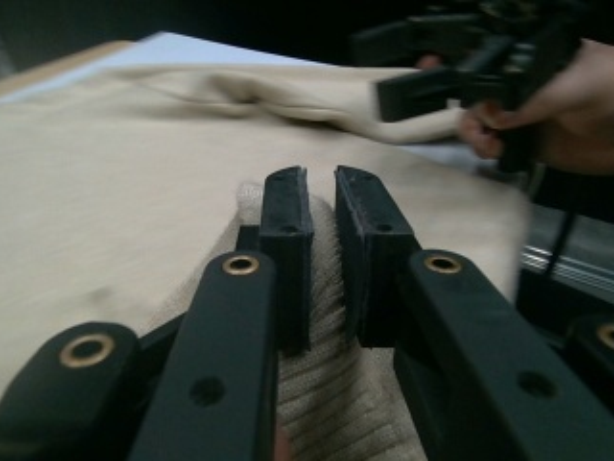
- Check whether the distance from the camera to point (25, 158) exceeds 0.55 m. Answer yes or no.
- no
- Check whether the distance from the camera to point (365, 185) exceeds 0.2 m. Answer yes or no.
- no
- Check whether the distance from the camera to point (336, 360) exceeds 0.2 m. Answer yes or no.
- no
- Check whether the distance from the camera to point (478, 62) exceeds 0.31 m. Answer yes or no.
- no
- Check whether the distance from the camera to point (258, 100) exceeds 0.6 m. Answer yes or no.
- no
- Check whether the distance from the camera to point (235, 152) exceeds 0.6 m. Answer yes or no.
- no
